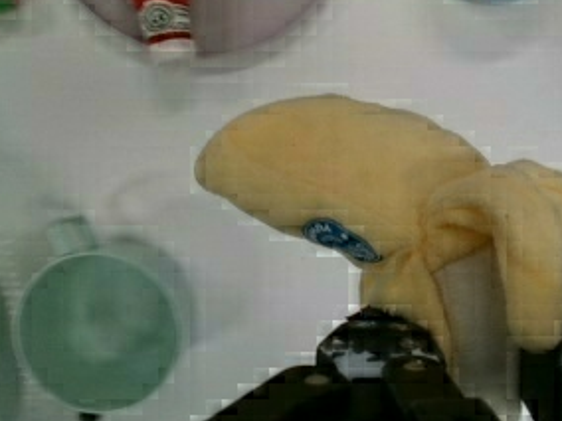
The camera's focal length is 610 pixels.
**How much farther from the camera is point 64,360 than point 460,323? Roughly is fine. Don't use digits.**
three hundred sixty-three millimetres

**How much farther from the camera is point 123,293 than point 264,394? Roughly is fine. Don't use digits.**
four hundred twenty millimetres

**Can you measure point 460,323 to point 555,105? Roughly is fine. Don't use digits.**
four hundred fourteen millimetres

**How far off is point 264,394 from point 278,248? Roughly is fine. Don't use digits.**
four hundred eighteen millimetres

**Measure point 123,293 to point 210,232, straight line. Roughly is fine. Don't use digits.**
eighty-seven millimetres

